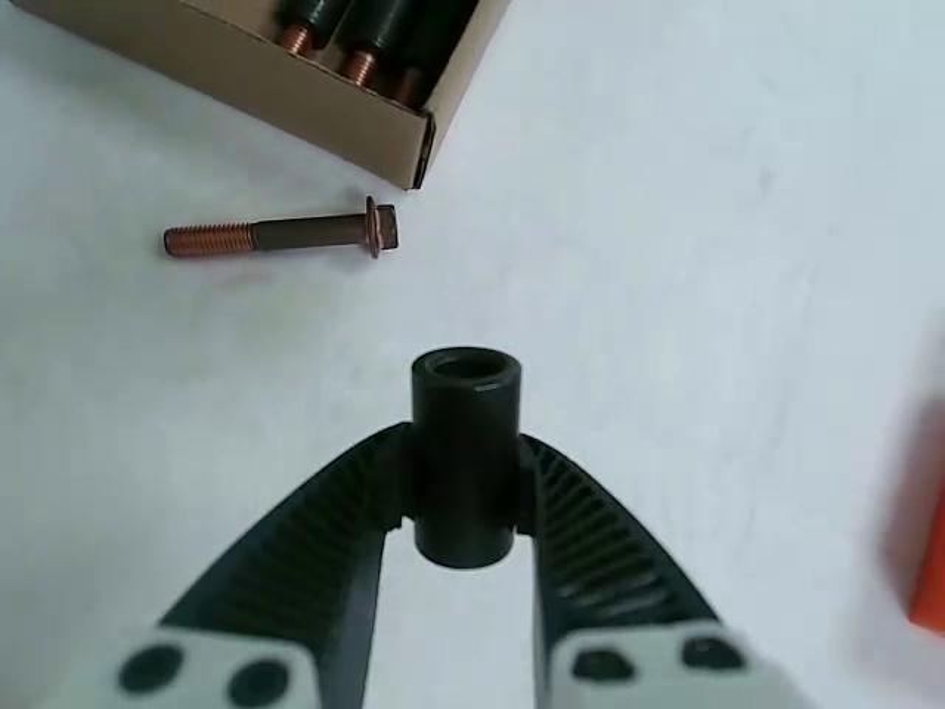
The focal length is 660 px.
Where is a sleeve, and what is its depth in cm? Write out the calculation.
Pixel: (464, 406)
Endpoints: (466, 347), (466, 569)
Size in the image = 569 - 347 = 222 px
Real size ≈ 4.4 cm
Depth = focal length * real size / size in the image = 660 * 4.4 / 222 = 13.1 cm
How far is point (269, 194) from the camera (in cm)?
23.0
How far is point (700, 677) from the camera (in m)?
0.07
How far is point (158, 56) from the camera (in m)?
0.22
